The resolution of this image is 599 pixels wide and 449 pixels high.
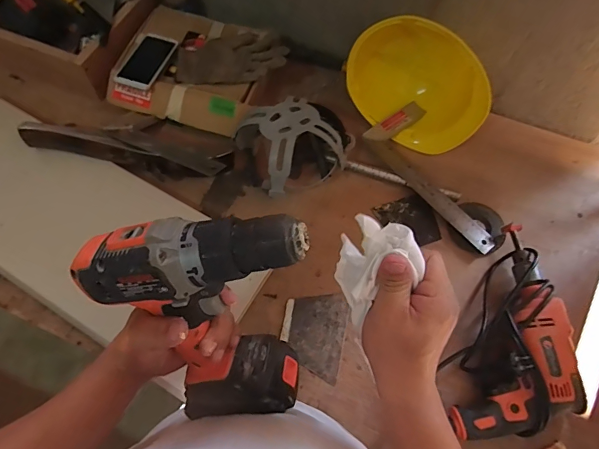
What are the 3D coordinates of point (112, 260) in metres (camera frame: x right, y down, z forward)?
(-0.139, 0.027, 0.296)

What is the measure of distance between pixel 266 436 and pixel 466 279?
46.4 cm

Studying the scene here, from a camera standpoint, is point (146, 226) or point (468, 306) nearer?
point (146, 226)

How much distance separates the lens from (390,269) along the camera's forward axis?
31.1 cm

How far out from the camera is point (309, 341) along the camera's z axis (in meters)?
0.614

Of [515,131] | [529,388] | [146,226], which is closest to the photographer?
[146,226]

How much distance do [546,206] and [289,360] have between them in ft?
1.974

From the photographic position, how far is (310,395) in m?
0.588

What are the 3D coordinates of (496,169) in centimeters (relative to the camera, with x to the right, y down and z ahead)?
(38.4, -10.8, 77.6)

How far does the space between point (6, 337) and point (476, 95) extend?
1.704 metres

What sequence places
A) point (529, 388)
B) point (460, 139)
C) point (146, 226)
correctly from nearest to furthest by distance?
point (146, 226), point (529, 388), point (460, 139)

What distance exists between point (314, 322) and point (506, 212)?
16.20 inches

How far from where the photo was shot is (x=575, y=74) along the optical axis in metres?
0.720

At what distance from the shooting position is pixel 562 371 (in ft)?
1.815

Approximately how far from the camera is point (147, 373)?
0.376 metres

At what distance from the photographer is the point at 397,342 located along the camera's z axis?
12.32 inches

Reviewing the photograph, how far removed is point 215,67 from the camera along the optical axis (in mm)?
767

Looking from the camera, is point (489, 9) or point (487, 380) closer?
point (487, 380)

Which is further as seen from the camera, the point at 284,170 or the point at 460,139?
the point at 460,139

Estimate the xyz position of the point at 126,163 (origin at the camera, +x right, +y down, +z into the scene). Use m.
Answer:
(-0.315, -0.111, 0.725)

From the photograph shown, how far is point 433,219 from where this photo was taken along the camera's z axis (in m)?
0.710

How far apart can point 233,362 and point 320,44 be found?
711mm

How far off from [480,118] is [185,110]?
532 mm
